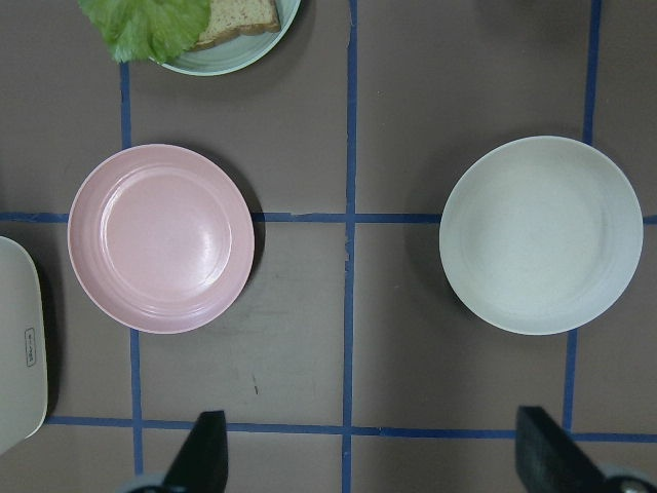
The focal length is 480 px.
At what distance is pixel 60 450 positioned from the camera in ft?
1.821

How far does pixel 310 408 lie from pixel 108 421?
0.235 m

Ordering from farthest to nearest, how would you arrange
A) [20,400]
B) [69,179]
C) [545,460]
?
[69,179], [20,400], [545,460]

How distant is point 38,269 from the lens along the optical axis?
1.758 ft

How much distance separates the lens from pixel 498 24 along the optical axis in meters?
0.483

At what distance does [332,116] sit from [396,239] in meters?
0.147

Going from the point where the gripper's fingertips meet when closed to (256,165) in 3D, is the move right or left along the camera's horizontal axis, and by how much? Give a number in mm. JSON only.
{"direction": "left", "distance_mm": 93}

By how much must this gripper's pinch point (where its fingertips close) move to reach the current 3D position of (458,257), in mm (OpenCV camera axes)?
(120, -48, 335)

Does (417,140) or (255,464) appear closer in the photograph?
(417,140)

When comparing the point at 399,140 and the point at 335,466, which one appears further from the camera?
the point at 335,466

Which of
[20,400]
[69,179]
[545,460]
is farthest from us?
[69,179]

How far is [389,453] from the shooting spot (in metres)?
0.535

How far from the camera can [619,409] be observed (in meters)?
0.518

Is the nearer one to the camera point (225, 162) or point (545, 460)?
point (545, 460)

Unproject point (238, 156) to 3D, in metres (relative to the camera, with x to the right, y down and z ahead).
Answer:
(-0.099, -0.099, 0.512)

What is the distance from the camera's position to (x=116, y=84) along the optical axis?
50.9 cm

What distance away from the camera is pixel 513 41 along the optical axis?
0.485 metres

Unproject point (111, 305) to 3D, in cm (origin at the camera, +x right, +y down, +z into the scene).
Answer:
(-23.9, 6.2, 51.8)

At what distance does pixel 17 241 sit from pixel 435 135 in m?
0.476

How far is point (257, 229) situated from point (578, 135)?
1.151 feet

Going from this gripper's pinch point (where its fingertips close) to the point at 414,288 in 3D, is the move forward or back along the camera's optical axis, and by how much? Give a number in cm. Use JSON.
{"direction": "forward", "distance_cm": 35.5}

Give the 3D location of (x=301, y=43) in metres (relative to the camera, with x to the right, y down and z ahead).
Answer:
(-0.031, -0.213, 0.495)

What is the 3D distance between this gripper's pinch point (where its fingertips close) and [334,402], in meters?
0.390

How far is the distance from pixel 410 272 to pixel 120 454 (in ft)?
1.295

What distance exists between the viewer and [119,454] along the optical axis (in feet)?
1.812

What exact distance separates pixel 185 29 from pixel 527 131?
360 mm

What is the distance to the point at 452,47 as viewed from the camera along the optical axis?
0.488m
